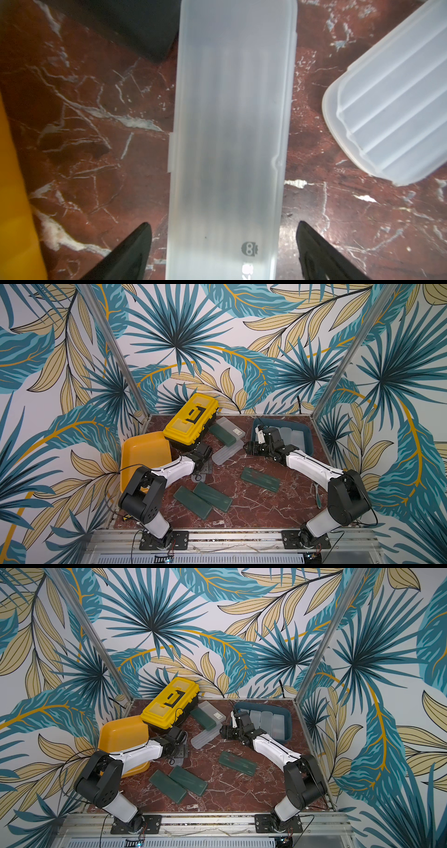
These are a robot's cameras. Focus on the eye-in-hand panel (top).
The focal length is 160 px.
### find the forward offset of the slim frosted white pencil case at (x=232, y=121) from the fingertips along the gripper's axis
(in metres) Roughly is fine.
0.04m along the approach axis.

### What is the up/down distance the TCP must travel in the tool frame to align with the slim frosted white pencil case at (x=232, y=121) (metres)? Roughly is fine.
Nudge it 0.05m up.

